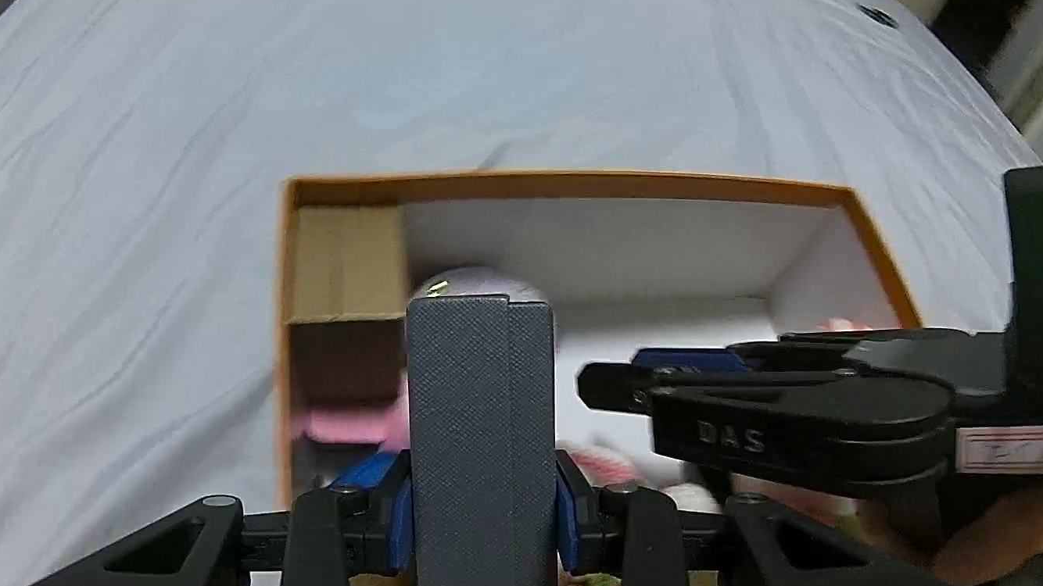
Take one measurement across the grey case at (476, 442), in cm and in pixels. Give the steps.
Physical size ≈ 3.0 cm
Edges: (410, 444), (554, 441)
Size in the image = √((554 − 410)² + (444 − 441)²) = 144 px
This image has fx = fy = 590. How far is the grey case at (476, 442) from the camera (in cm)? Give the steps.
Depth = focal length × physical size ÷ size in the image = 590 × 3.0 ÷ 144 = 12.3 cm
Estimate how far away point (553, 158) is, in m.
0.370
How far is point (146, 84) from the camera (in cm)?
35.5
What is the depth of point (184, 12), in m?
0.415
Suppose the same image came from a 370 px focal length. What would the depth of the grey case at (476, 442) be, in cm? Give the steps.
Depth = focal length × physical size ÷ size in the image = 370 × 3.0 ÷ 144 = 7.7 cm
